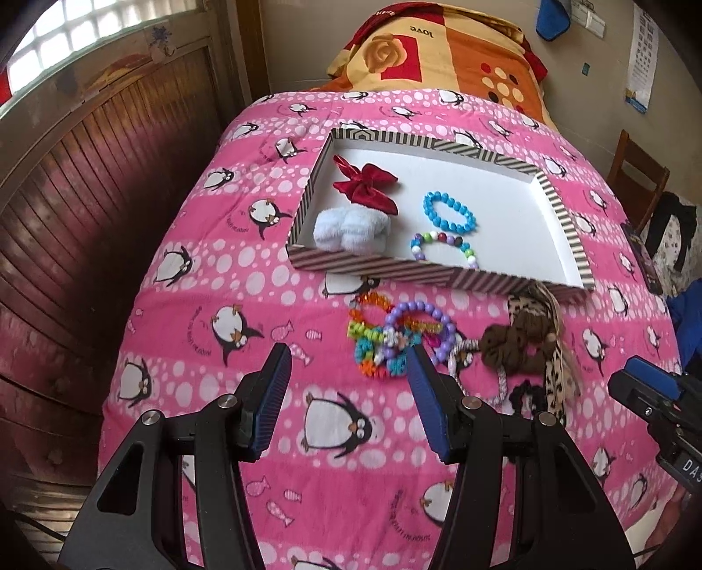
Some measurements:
Prompt: depth check: the surface at (521,215) vs the surface at (530,90), which is farther
Response: surface at (530,90)

Prompt: Distance from the surface at (530,90) to the surface at (172,392)? [mm] No need to be exact.
Response: 875

Prompt: Out of the surface at (172,392) and the surface at (432,285), which one is the farther away?
Response: surface at (432,285)

Prompt: Could you work out the distance between the surface at (197,135) and the surface at (521,215)? [mm] No need to be exact.
Response: 645

